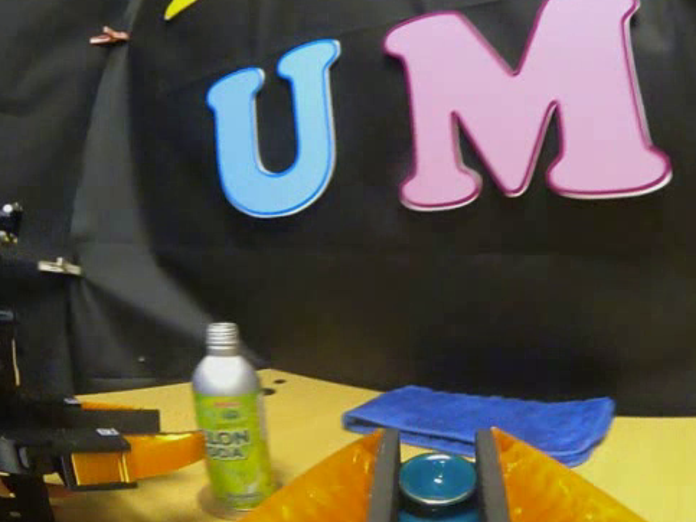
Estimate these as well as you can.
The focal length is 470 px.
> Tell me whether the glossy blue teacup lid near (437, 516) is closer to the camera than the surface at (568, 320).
yes
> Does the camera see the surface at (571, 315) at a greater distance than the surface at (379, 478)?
yes
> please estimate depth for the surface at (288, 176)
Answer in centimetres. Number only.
82.5
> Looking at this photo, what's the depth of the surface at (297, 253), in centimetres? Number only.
84.7
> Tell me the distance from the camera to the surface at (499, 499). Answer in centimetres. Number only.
9.3
